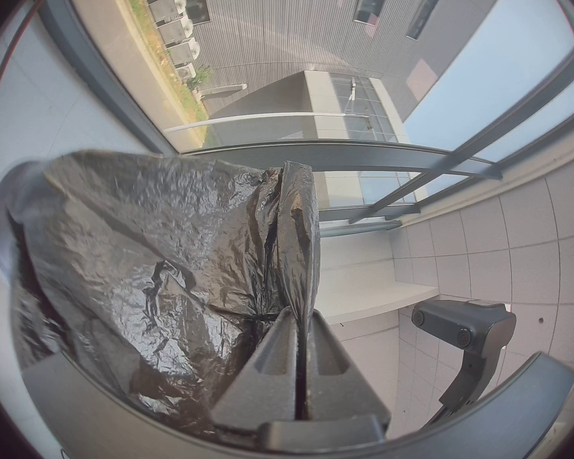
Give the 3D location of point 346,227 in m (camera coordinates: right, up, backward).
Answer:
(1.100, 0.034, -3.076)

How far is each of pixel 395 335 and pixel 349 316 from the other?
2.173 metres

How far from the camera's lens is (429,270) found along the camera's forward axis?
230.3cm

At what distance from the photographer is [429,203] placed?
2.137 m

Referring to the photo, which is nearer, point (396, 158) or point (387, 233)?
point (396, 158)

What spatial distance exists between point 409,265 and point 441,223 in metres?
1.134

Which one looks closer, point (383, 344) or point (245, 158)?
point (245, 158)

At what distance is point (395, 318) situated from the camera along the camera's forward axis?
128.63 inches

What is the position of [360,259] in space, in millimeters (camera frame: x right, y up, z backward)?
(1456, -609, -3221)

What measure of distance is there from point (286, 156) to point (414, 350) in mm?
4260

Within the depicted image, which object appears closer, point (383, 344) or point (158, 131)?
point (158, 131)

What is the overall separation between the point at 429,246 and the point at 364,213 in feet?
4.281

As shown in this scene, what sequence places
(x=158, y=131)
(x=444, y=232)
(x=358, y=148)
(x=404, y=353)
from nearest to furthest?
(x=158, y=131), (x=358, y=148), (x=444, y=232), (x=404, y=353)

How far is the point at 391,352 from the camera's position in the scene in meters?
3.089

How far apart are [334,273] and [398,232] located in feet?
5.120

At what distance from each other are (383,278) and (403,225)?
44.86 inches

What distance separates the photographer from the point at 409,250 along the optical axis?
2.786 m

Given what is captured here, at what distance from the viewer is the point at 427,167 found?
0.920 metres

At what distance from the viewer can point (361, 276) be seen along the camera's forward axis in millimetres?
3140

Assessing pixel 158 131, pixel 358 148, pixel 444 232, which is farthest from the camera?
pixel 444 232

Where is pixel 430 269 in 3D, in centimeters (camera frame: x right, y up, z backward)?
(237.2, -69.9, -228.1)

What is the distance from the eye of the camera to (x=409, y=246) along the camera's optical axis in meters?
2.788

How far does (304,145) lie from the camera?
90.0cm
